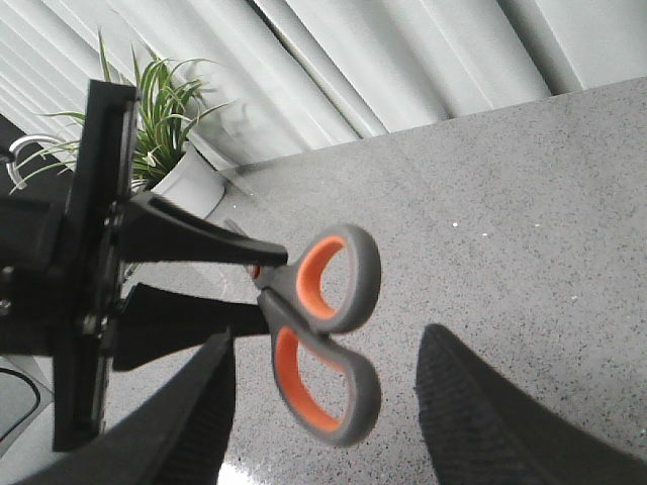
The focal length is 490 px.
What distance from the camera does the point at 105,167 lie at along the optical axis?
0.207 metres

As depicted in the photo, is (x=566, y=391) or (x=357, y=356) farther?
(x=566, y=391)

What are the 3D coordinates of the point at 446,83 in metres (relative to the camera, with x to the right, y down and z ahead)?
(0.171, -0.214, 0.714)

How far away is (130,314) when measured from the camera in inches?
8.84

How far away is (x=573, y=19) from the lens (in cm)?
51.8

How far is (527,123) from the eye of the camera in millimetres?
587

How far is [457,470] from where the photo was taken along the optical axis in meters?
0.090

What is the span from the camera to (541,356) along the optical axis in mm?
375

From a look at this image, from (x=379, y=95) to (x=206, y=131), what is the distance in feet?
1.747

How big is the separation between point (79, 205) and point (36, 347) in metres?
0.064

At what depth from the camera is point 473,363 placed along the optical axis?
0.305ft

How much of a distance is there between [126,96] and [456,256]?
0.378 metres

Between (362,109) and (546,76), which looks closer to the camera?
(546,76)

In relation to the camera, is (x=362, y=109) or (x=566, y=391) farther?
(x=362, y=109)

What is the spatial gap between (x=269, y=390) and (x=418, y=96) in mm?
462

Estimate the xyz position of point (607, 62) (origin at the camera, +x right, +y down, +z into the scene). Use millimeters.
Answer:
(302, -184, 540)

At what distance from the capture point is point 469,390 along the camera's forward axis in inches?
3.27
